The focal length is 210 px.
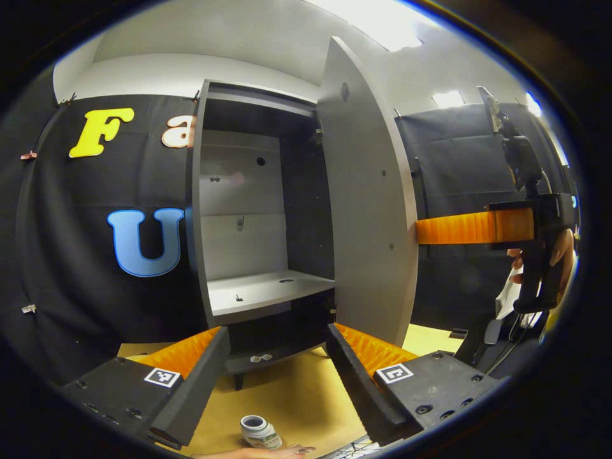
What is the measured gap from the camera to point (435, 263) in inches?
39.88

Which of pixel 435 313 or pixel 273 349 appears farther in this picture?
pixel 435 313

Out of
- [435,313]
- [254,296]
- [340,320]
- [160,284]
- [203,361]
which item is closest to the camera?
[203,361]

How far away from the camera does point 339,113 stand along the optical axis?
1.592 feet

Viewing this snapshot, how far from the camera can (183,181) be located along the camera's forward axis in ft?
2.379

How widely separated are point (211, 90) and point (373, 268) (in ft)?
2.149

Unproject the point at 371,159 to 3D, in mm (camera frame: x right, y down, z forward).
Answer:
(156, -181, 433)

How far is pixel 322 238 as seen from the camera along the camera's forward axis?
61.8 cm

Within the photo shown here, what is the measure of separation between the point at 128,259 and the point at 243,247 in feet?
1.535

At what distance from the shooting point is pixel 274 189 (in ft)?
2.563

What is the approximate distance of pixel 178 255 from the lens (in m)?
0.684

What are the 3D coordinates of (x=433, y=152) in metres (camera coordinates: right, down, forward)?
(0.842, -0.553, 1.041)

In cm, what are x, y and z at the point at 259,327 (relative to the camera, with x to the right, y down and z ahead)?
(-14.6, 38.3, 60.8)

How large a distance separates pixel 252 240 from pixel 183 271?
0.326 m

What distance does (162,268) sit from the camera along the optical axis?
63.7 cm

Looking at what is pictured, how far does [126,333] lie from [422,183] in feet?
5.959

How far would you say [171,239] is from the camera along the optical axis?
0.669 m

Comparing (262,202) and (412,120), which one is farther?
(412,120)

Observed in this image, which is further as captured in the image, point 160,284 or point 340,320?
point 160,284

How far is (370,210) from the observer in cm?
45.3

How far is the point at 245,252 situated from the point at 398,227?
523mm

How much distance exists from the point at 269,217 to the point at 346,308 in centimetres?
46.4

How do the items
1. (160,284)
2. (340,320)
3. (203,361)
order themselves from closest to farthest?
1. (203,361)
2. (340,320)
3. (160,284)
